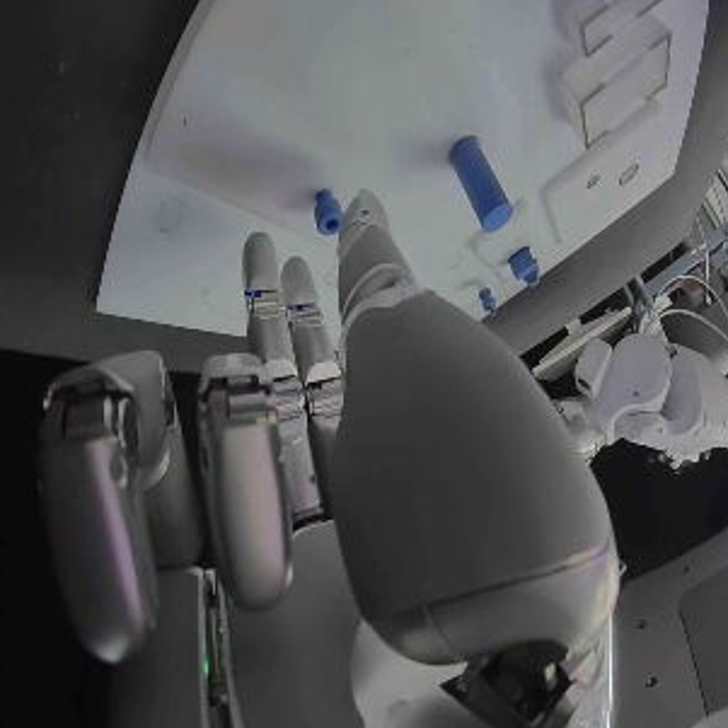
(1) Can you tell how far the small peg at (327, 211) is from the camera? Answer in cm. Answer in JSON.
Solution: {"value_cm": 13.5}
